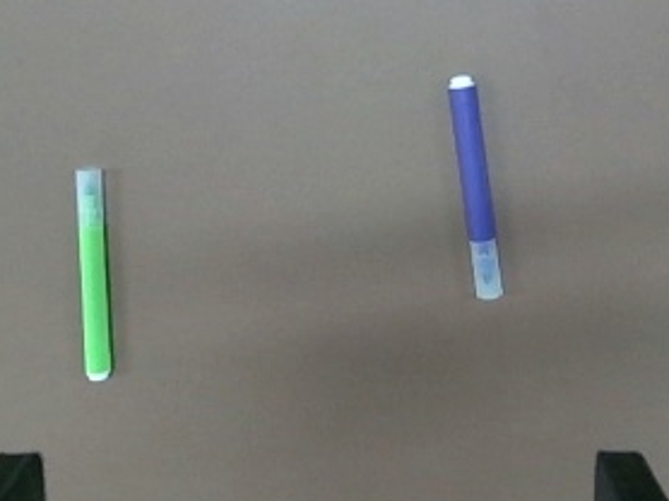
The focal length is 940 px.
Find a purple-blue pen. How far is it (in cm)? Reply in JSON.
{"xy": [460, 87], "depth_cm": 54.1}
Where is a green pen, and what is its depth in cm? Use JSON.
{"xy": [87, 181], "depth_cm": 56.8}
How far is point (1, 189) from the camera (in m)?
0.58
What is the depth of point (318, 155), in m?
0.56
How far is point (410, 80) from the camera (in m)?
0.55
